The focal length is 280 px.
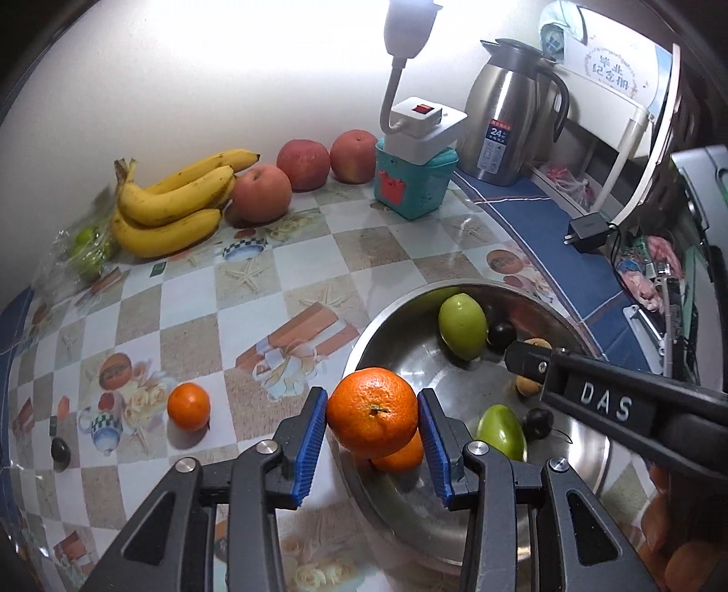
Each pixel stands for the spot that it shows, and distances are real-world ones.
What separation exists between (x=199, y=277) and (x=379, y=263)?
19.1 cm

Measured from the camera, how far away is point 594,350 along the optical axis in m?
0.24

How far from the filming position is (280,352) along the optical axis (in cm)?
22.0

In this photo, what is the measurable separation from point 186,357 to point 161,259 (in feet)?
0.51

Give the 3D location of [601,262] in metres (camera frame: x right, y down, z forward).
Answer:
(0.378, -0.095, 0.332)

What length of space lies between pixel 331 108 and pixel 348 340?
1.171ft

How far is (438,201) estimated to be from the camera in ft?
1.09

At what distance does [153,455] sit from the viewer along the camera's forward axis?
0.16 m

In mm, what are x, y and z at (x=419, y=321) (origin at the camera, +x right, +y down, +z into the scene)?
(42, 1, 227)

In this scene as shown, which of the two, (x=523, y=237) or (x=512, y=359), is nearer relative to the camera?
(x=512, y=359)

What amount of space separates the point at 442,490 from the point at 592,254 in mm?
463

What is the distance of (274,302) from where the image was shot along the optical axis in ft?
0.80

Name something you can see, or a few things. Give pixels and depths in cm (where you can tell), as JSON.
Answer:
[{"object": "steel bowl", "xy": [364, 346], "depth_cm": 19.2}, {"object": "steel kettle", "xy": [512, 132], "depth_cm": 32.8}, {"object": "lamp socket", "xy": [422, 130], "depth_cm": 21.2}, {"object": "dark fruit", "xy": [60, 450]}, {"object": "orange", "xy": [401, 456]}]

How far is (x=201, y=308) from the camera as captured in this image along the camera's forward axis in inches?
9.24

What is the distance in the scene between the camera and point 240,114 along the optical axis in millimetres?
289

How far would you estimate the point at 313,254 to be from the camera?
27.8cm

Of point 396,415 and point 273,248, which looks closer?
point 396,415
